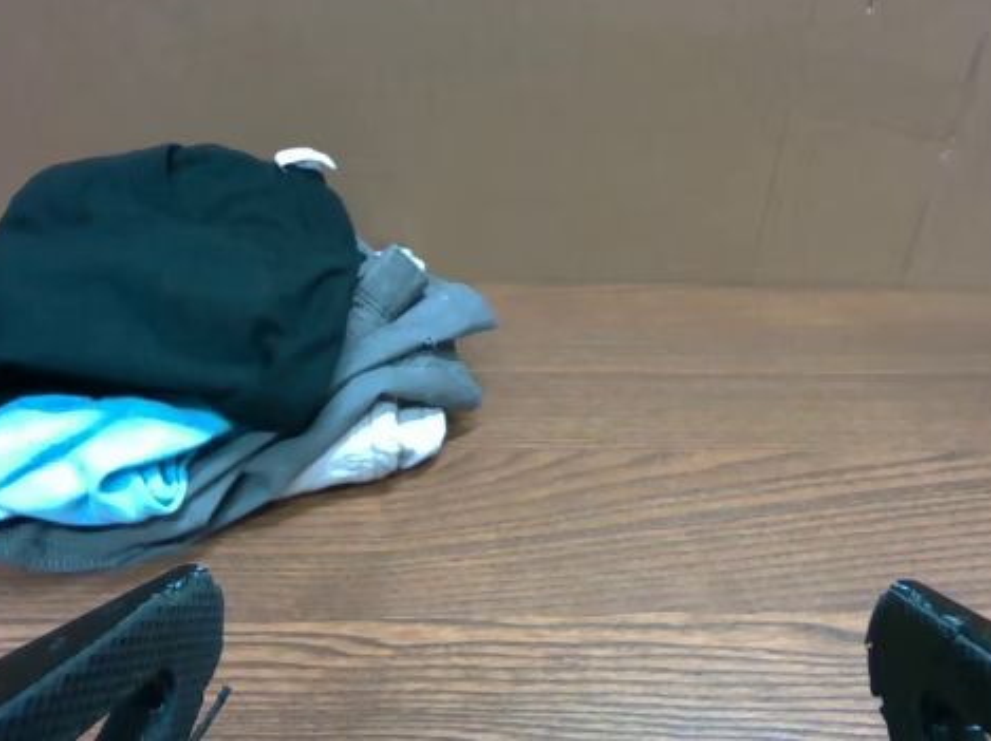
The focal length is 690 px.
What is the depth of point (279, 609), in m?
0.295
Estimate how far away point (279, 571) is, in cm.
31.4
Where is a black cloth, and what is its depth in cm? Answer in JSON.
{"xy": [157, 283], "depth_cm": 30.9}
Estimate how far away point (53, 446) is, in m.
0.282
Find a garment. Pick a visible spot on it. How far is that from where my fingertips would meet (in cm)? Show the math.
Where the fingertips would meet: pixel (544, 605), depth ≈ 9.5 cm
Garment: pixel (72, 459), depth ≈ 28.4 cm
Ahead = object depth - fingertip depth = 28.4 - 9.5 = 18.9 cm
Right of the fingertips ≈ -19.9 cm
Down from the fingertips ≈ 0.6 cm
Distance = √(ahead² + right² + down²) = √(18.9² + (-19.9)² + 0.6²) = 27.5 cm
